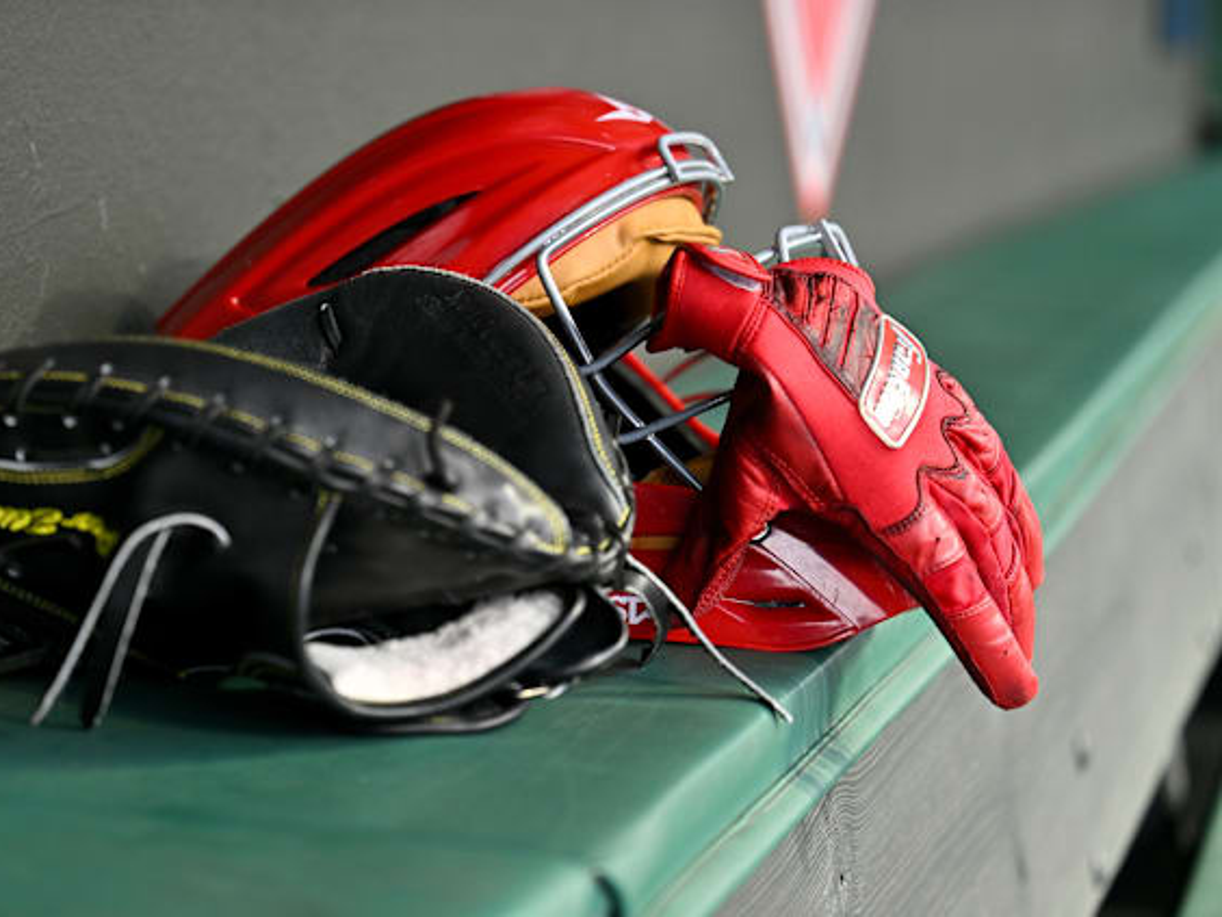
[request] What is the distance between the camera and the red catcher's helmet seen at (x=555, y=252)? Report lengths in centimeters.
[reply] 99.4 cm
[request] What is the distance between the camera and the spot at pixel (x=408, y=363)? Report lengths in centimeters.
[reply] 90.8 cm
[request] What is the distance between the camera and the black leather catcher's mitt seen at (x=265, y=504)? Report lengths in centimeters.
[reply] 82.3 cm
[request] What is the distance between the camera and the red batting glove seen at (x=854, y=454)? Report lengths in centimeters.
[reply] 90.4 cm
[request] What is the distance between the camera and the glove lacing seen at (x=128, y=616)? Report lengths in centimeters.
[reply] 83.0 cm
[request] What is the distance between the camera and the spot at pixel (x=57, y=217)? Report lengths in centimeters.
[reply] 108.7 cm
